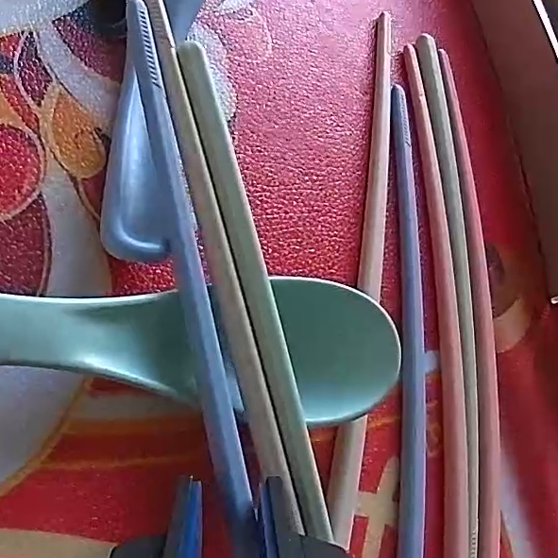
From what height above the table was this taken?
133 mm.
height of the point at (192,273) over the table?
22 mm.
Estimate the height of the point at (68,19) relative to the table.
0 mm.
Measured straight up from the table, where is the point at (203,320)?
22 mm.
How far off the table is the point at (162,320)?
16 mm.
